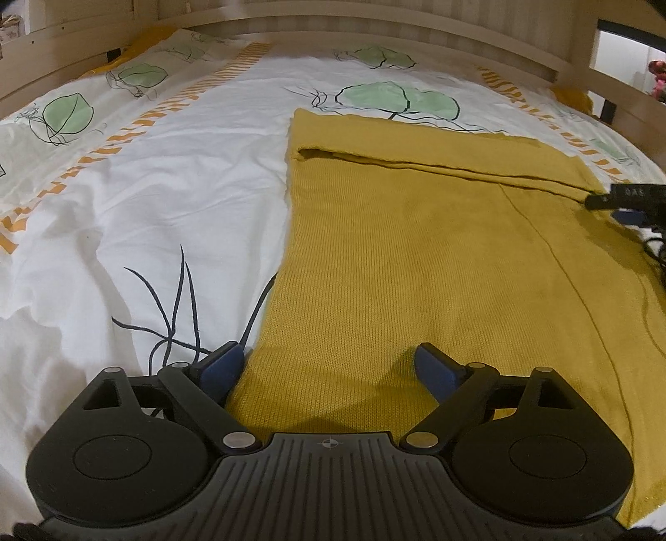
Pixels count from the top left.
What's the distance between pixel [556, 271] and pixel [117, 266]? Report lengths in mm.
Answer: approx. 292 mm
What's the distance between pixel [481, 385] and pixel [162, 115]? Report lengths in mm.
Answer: approx. 556 mm
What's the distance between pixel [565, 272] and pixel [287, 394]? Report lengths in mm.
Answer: approx. 204 mm
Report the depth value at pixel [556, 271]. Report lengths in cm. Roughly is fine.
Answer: approx. 18 cm
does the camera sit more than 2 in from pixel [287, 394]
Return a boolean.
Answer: true
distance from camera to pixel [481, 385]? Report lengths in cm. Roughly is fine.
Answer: approx. 8 cm
